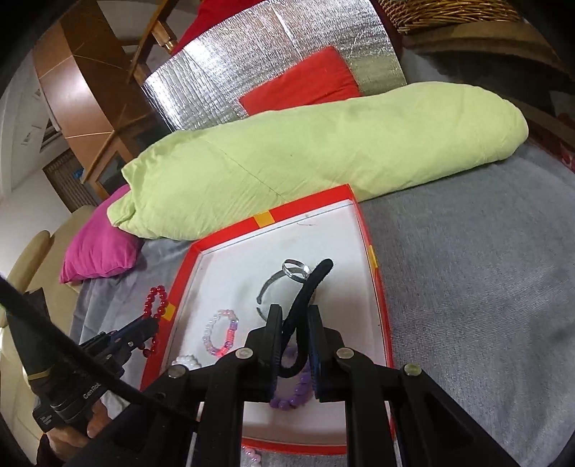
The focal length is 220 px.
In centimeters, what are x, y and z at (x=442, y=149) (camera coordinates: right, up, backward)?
(18.3, 12.5, -19.9)

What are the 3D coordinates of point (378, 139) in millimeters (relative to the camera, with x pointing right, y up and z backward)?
(104, 137, -225)

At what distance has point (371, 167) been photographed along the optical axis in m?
0.239

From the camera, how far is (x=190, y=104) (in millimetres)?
707

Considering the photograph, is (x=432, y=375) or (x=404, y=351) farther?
(x=404, y=351)

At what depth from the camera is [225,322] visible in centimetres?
22.9

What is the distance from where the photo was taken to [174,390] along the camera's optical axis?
5.8cm

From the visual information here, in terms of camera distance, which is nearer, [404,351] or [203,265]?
[404,351]

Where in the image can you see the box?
[374, 287]

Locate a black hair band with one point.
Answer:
(309, 287)

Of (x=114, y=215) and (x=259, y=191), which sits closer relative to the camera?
(x=259, y=191)

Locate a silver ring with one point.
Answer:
(297, 268)

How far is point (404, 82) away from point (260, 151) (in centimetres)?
70.2

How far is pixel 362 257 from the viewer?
0.679 feet

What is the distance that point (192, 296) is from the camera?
295 mm

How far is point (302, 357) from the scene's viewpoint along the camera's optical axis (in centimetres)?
11.2

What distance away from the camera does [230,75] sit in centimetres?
62.4

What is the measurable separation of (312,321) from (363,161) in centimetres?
21.2

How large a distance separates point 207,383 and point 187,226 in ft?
1.123

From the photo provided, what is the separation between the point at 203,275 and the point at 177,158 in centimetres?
21.6
